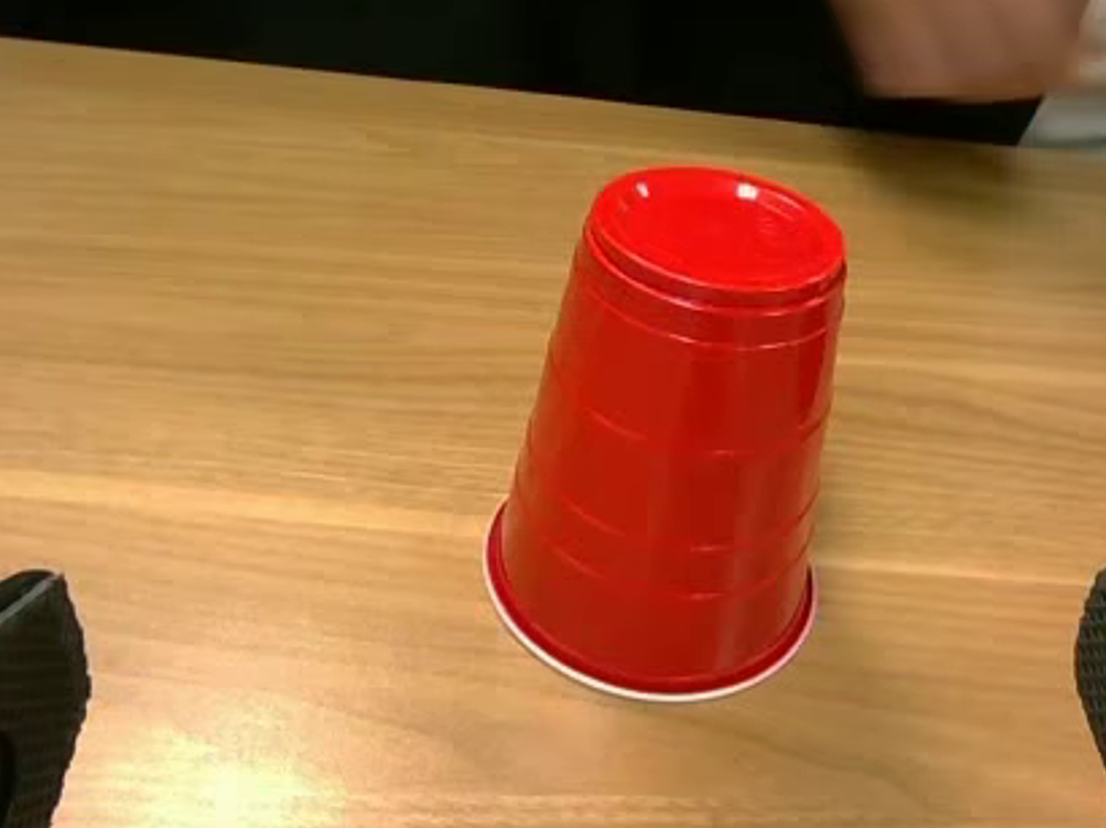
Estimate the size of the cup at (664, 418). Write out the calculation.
Actual size ≈ 13.4 cm
Opposite edges: (639, 694), (688, 168)
Size in pixels = √((688 - 639)² + (694 - 168)²) = 528 px
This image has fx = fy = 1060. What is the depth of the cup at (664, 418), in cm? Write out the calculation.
Depth = focal length × actual size / size in pixels = 1060 × 13.4 / 528 = 26.9 cm
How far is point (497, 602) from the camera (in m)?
0.288
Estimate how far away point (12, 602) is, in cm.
7.5
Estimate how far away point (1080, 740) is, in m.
0.269
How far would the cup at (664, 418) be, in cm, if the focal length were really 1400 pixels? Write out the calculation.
Depth = focal length × actual size / size in pixels = 1400 × 13.4 / 528 = 35.5 cm
